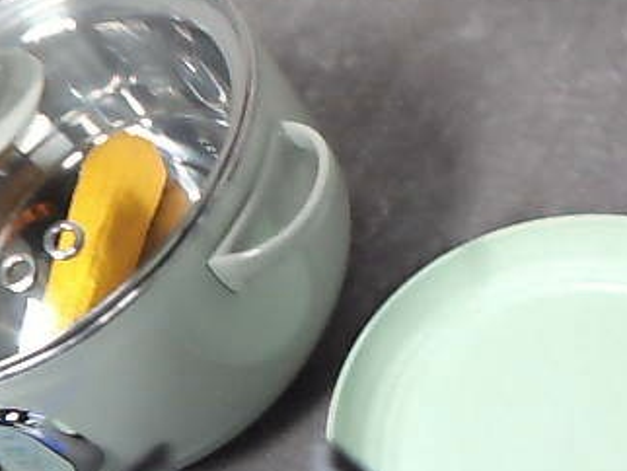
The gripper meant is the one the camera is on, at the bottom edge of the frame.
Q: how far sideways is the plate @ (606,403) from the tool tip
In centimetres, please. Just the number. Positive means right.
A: +15.2
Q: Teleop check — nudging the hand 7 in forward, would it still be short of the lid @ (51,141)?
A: yes
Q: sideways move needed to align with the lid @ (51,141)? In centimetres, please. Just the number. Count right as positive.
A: -11.1
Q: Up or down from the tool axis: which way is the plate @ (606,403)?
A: down
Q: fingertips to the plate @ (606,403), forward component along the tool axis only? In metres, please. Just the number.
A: 0.213
